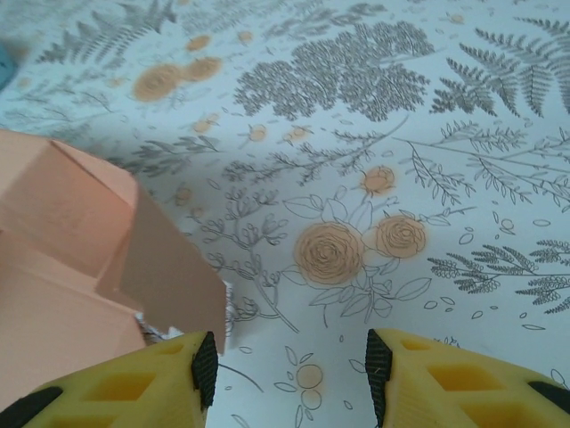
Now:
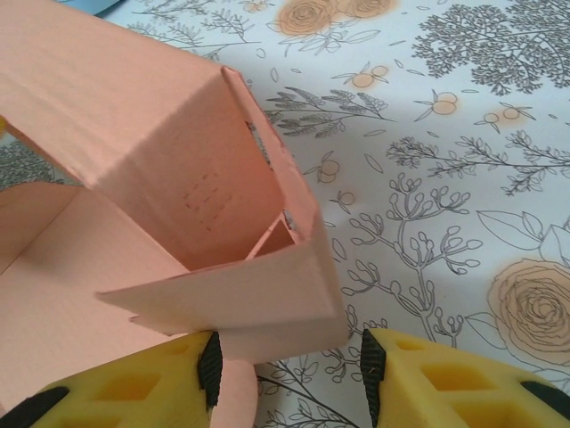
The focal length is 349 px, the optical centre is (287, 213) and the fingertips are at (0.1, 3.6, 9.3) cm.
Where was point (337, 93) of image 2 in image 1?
[183, 139]
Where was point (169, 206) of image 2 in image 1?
[35, 224]
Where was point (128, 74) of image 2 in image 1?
out of view
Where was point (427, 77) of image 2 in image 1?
[245, 116]
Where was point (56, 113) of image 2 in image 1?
out of view
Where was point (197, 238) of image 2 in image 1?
[64, 242]
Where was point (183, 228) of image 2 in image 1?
[51, 236]
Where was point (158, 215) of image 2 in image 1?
[28, 230]
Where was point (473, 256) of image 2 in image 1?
[283, 231]
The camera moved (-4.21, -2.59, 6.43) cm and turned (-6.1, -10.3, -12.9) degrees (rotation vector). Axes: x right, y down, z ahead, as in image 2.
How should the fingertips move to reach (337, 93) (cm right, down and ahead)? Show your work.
Same point in image 1: (183, 139)
Lens distortion: small
With the camera's turn undone = (183, 139) rotated by (6.1, 10.3, 12.9) degrees = (269, 88)
Parallax in x = 269 - 337 = -68 px
Pixels from centre = 269 - 287 = -18 px
Depth = (focal length * move right - pixels from centre * move ahead) / parallax = (349 * (-4.21) - (-18) * 6.43) / (-68) = (-1469.29 - (-115.74)) / (-68) = -1353.55 / (-68) = 19.9 cm
Right of the camera = (x - centre x) * depth / focal length = (337 - 287) * 19.9 / 349 = 2.9 cm
Down from the camera = (y - centre y) * depth / focal length = (93 - 213) * 19.9 / 349 = -6.8 cm
Offset = (right, down, depth) - fingertips = (2.9, -6.8, 19.9) - (0.1, 3.6, 9.3) = (2.8, -10.4, 10.6) cm
Would the fingertips close on that exact spot? no
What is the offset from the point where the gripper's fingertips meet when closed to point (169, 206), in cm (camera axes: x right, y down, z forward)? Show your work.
Same point in image 1: (35, 224)
Lens distortion: small
With the camera's turn undone = (35, 224) rotated by (6.1, 10.3, 12.9) degrees = (125, 143)
Parallax in y = 143 - 206 = -63 px
Pixels from centre = 143 - 213 = -70 px
Depth = (focal length * move down - pixels from centre * move ahead) / parallax = (349 * (-2.59) - (-70) * 6.43) / (-63) = (-903.91 - (-450.1)) / (-63) = -453.81 / (-63) = 7.2 cm
Right of the camera = (x - centre x) * depth / focal length = (169 - 287) * 7.2 / 349 = -2.4 cm
Down from the camera = (y - centre y) * depth / focal length = (206 - 213) * 7.2 / 349 = -0.1 cm
Offset = (right, down, depth) - fingertips = (-2.4, -0.1, 7.2) - (0.1, 3.6, 9.3) = (-2.5, -3.7, -2.1) cm
Would the fingertips close on that exact spot? no
